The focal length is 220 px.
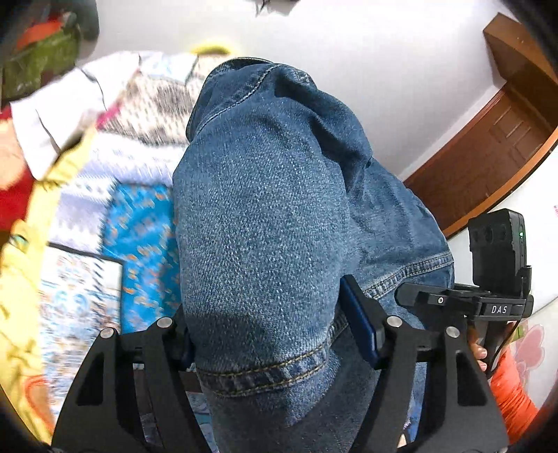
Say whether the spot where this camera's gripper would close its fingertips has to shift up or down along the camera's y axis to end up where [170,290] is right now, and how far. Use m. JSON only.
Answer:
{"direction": "down", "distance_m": 0.049}

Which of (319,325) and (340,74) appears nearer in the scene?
(319,325)

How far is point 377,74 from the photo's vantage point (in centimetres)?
113.0

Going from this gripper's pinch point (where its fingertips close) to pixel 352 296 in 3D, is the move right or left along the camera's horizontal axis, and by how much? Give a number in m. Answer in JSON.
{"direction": "right", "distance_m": 0.033}

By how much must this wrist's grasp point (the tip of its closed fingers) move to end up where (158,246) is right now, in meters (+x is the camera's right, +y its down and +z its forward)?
(-0.159, -0.005, 0.118)

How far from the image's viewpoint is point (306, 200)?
8.5cm

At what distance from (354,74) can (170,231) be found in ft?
4.982

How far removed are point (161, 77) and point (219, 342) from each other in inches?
21.47

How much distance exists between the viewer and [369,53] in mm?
991

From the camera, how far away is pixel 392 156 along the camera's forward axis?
1.873 meters

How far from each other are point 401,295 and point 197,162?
0.508 ft

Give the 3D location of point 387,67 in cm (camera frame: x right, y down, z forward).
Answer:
(76.2, -111.0, 106.9)

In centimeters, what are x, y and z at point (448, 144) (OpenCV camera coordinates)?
(172.9, -82.0, 156.8)

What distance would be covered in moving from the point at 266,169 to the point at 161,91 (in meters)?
0.452

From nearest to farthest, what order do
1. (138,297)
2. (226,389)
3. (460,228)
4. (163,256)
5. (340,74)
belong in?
(226,389), (138,297), (163,256), (460,228), (340,74)

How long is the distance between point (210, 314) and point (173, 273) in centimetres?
21.5

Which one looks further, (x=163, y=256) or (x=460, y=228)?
(x=460, y=228)

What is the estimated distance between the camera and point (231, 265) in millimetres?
71

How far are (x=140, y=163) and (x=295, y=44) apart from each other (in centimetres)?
124.1

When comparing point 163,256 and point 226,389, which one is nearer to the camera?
point 226,389

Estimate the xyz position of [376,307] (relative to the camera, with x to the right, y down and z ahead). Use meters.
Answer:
(0.041, 0.035, 0.080)

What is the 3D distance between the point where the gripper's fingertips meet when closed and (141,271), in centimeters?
20.3

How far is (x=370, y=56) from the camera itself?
1012mm

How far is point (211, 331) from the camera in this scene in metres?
0.065

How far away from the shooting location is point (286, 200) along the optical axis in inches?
3.22

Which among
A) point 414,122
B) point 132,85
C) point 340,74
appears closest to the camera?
point 132,85

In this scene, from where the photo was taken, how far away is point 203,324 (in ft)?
0.218
